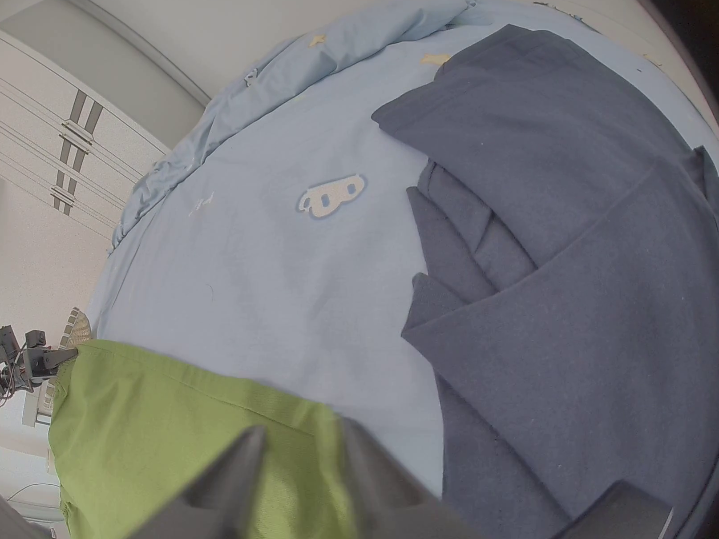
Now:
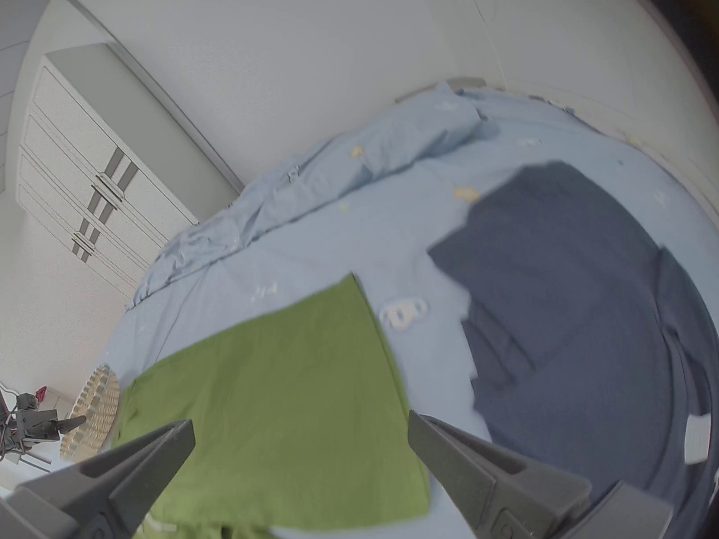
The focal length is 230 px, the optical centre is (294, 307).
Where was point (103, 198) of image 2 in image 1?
[72, 145]
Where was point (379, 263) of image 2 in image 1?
[316, 143]
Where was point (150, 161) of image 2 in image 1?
[115, 97]
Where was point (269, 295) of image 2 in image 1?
[205, 205]
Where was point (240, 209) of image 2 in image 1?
[199, 125]
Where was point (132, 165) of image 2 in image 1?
[96, 105]
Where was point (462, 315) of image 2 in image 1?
[411, 184]
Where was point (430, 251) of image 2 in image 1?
[375, 116]
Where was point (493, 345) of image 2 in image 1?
[458, 225]
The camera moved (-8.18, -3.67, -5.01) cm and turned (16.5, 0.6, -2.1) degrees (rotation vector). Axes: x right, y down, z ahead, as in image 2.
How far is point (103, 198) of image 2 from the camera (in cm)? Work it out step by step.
In image 1: (72, 145)
Lens distortion: too large to triangulate
Estimated depth ≈ 115.1 cm
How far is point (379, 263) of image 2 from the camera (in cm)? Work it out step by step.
In image 1: (316, 143)
Lens distortion: too large to triangulate
Estimated depth ≈ 27.1 cm
